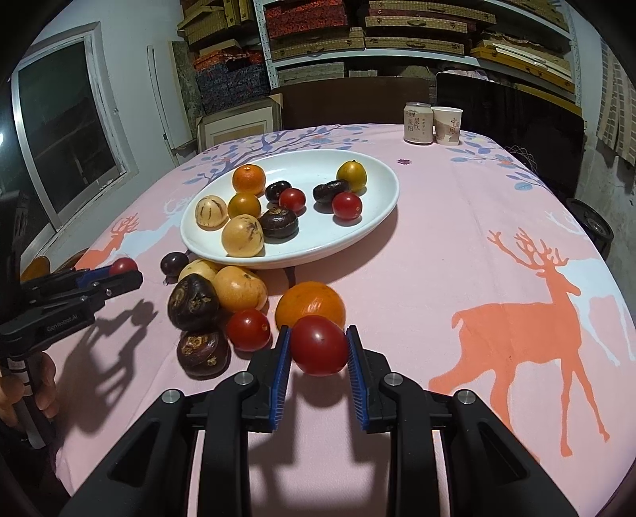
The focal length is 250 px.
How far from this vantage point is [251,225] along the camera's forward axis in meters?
0.21

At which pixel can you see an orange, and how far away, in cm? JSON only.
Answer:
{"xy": [311, 304], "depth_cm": 14.1}

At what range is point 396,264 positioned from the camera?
0.21 meters

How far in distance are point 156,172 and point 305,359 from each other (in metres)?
1.65

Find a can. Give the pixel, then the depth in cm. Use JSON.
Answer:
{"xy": [418, 122], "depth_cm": 41.1}

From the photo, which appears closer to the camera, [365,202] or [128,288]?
[128,288]

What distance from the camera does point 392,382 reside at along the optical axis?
72 mm

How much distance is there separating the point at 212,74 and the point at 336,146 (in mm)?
1521

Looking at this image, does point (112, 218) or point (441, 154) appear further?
point (112, 218)

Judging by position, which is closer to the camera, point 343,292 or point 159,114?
point 343,292

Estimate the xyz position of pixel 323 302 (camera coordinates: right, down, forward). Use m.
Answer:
(0.002, 0.018, 0.142)

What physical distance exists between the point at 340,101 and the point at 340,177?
1175mm

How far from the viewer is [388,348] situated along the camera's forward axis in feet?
0.51

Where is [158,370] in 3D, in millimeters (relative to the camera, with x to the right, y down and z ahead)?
(-133, 81, 157)

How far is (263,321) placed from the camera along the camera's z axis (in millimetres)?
159

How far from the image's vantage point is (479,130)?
2.980 ft

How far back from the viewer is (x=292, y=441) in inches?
4.63

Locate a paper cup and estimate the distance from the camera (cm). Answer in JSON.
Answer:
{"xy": [447, 124], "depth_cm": 40.0}

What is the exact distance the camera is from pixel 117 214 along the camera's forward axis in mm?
1016

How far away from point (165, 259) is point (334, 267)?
0.18 metres
